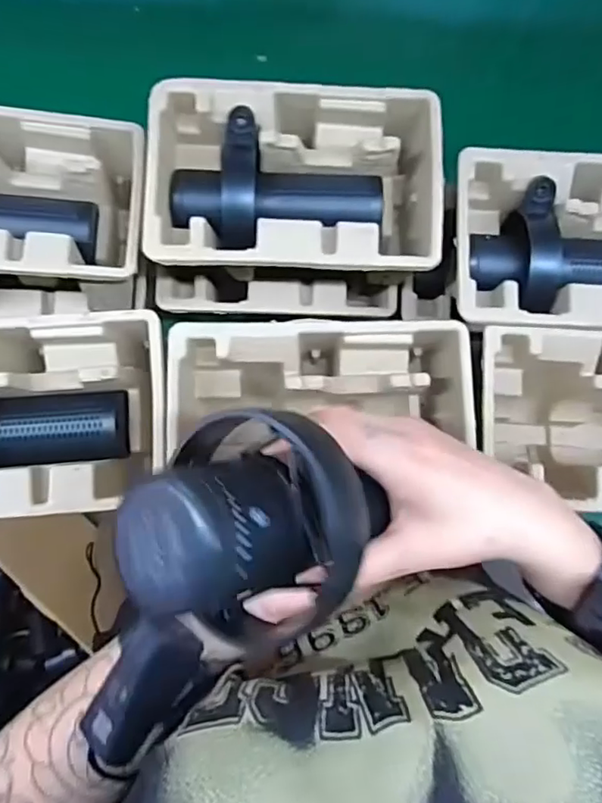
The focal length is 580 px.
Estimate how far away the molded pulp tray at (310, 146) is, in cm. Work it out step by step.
Opposite edges: (145, 172), (443, 182)
Physical span ≈ 24.8 cm
Span in pixels = √((443 - 145)² + (182 - 172)²) = 298 px
Distance = focal length × physical span / span in pixels = 580 × 24.8 / 298 = 48.3 cm
